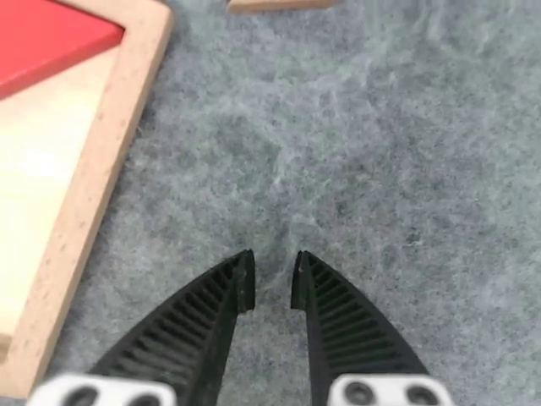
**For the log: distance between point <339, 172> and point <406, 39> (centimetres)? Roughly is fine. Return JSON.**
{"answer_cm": 5}

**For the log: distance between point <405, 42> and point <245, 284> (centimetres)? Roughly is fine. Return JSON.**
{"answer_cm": 9}

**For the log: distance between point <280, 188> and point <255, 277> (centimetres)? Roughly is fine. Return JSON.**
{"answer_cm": 3}

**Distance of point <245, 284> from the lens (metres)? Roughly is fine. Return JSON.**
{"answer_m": 0.11}

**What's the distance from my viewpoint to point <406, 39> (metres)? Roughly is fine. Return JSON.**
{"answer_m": 0.13}

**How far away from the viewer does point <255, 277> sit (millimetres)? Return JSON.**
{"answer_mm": 126}

